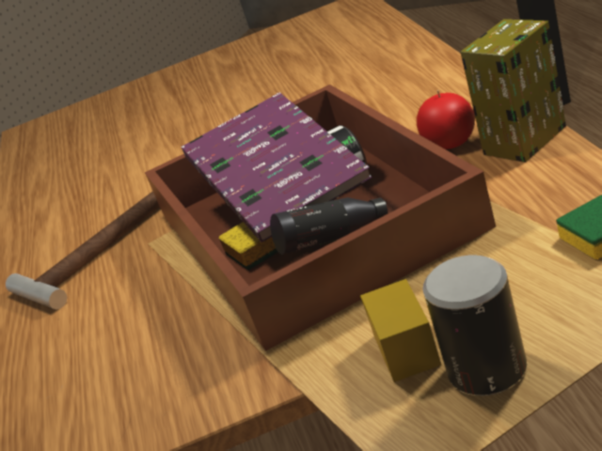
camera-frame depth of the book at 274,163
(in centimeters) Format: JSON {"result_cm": 114.8}
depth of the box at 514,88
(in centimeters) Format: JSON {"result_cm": 109.7}
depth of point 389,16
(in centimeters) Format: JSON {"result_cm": 173.2}
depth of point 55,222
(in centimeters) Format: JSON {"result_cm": 141.5}
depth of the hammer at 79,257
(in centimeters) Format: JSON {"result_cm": 125.0}
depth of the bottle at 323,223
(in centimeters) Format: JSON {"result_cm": 103.2}
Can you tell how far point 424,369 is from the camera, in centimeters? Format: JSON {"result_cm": 87.6}
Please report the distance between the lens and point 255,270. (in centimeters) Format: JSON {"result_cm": 111.5}
